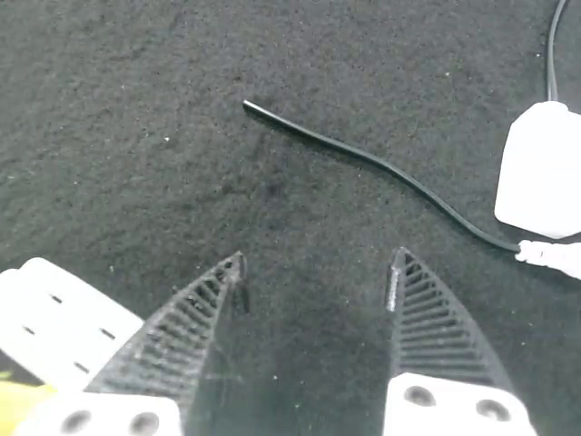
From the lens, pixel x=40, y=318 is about 133 millimetres away.
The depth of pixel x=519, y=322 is 152 millimetres.
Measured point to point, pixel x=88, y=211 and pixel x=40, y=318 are 46 millimetres apart.
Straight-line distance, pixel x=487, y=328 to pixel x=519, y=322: 12 millimetres.
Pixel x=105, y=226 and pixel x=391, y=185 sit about 115 millimetres from each other.
